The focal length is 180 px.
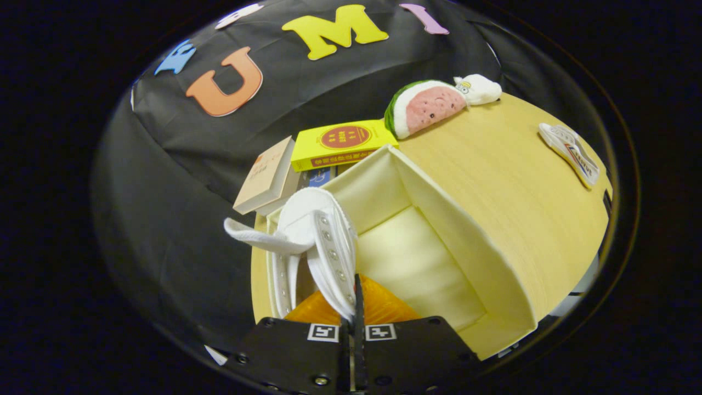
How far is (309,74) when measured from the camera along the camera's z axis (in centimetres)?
47.6

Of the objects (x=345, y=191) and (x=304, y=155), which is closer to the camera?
(x=345, y=191)

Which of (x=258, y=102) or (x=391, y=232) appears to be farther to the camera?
(x=258, y=102)

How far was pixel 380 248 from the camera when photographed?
297mm

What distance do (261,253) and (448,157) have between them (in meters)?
0.558

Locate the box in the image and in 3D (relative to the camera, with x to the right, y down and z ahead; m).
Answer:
[439,241], at (0.135, 0.076, 0.260)

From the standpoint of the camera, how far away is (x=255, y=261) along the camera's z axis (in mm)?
404

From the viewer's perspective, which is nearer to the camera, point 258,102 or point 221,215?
point 258,102

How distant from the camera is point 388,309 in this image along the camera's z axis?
0.085 m

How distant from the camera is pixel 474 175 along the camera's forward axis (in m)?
0.307

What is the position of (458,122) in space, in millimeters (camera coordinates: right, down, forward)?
(313, -275, 420)

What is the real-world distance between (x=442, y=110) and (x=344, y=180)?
0.407 m

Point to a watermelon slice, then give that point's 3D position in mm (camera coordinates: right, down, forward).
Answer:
(425, 105), at (185, -291, 376)

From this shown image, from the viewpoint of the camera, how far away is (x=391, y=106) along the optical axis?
1.352 feet

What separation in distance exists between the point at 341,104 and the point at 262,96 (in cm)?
32.1

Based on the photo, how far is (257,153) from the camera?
65.2cm

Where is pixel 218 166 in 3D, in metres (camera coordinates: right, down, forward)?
(-0.640, -0.181, 0.614)

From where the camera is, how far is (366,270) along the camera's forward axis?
285 mm

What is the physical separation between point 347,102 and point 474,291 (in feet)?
2.488
